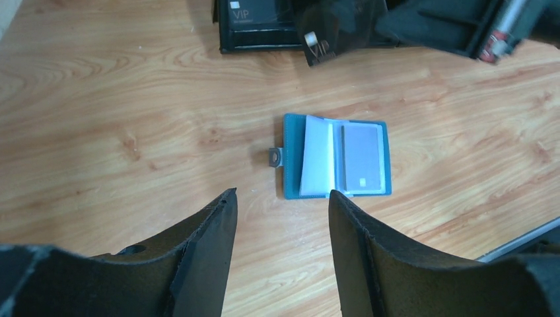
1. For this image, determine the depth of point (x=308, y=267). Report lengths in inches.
Maybe 14.0 inches.
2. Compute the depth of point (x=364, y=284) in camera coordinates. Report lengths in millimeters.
82 millimeters, roughly.
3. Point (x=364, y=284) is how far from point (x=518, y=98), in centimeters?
I'd say 57.8 centimeters.
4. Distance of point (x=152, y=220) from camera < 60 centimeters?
Yep
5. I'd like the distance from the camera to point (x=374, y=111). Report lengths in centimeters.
The depth is 40.6 centimeters.
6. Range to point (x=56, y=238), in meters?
Its depth is about 0.285 meters.
